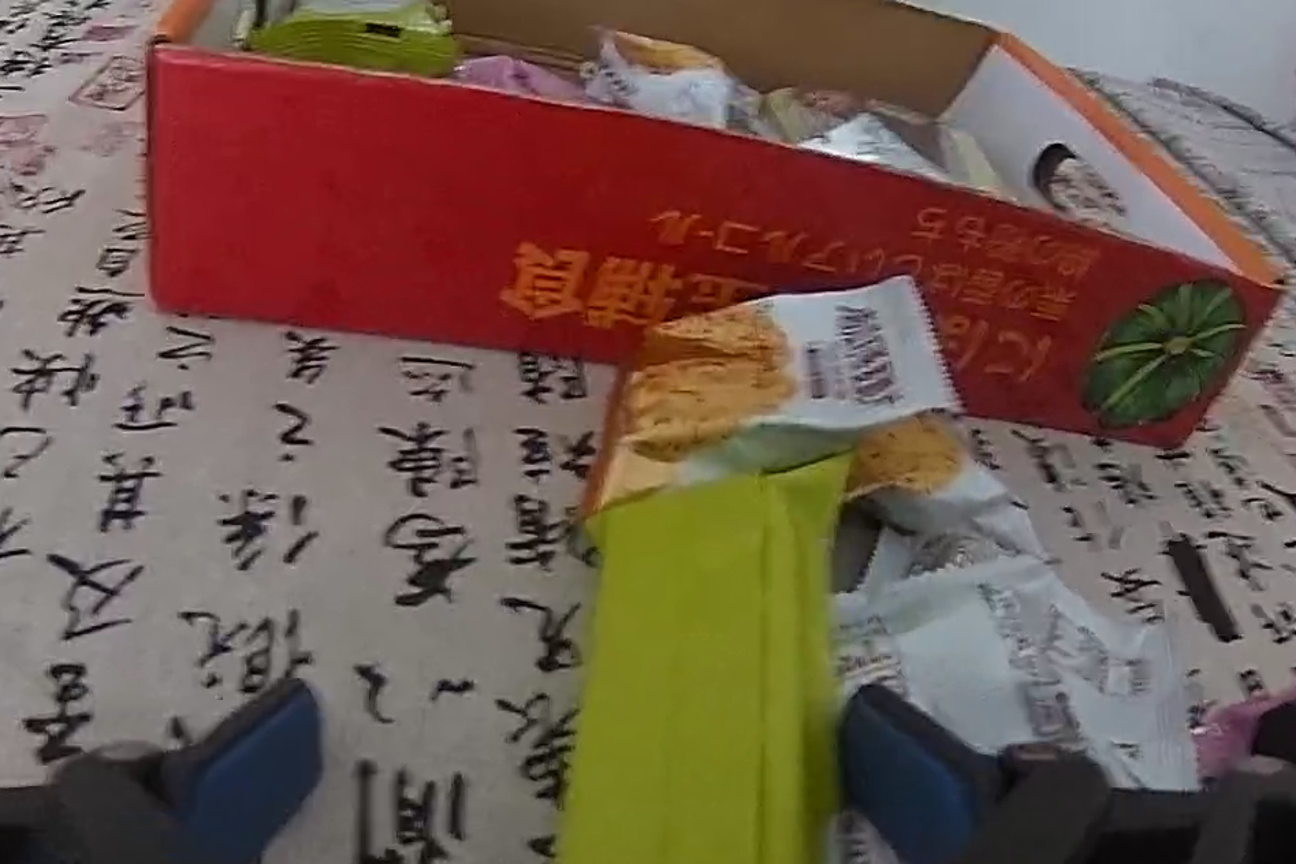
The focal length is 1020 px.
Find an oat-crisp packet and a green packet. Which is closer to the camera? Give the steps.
Oat-crisp packet: at (781, 383), depth ≈ 20.2 cm
Green packet: at (704, 759), depth ≈ 13.6 cm
Depths: 13.6 < 20.2
Answer: green packet
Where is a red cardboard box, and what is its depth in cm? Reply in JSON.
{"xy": [324, 197], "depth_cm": 21.7}
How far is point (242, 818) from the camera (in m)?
0.118
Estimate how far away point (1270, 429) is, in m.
0.340
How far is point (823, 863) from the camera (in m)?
0.128
